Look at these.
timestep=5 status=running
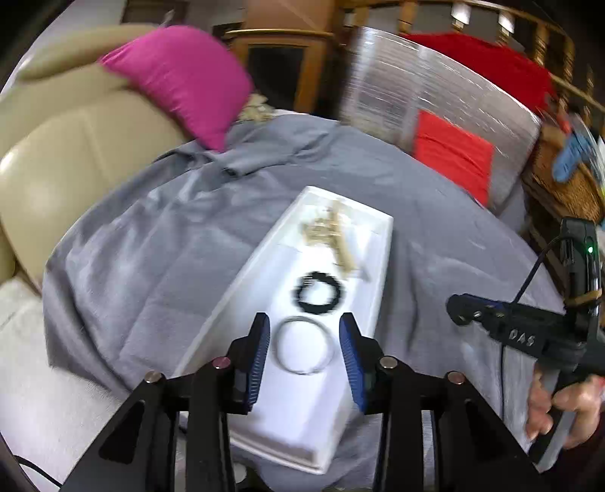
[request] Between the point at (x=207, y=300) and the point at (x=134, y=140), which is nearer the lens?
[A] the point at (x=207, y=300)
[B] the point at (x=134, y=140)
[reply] [A]
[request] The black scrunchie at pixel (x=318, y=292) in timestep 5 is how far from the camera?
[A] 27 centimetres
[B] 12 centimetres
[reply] [A]
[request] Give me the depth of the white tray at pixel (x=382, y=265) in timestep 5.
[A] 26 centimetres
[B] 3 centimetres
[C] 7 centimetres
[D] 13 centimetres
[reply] [A]
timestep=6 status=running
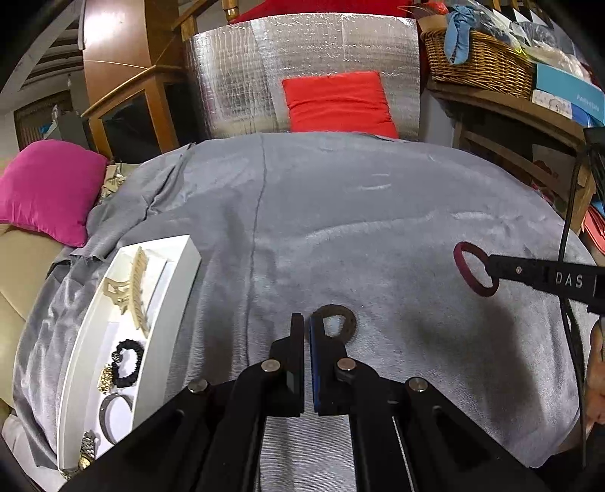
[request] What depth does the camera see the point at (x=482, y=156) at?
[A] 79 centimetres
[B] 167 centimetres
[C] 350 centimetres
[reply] [A]
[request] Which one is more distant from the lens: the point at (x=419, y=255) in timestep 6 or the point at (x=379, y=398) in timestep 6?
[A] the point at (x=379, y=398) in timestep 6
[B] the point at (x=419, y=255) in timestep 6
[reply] [B]
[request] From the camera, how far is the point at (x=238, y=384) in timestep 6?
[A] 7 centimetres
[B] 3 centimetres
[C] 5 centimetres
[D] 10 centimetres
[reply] [A]
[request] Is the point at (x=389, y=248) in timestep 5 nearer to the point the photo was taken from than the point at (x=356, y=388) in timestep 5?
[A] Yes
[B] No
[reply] [B]
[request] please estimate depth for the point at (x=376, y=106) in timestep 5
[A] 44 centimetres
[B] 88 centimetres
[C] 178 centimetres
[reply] [B]
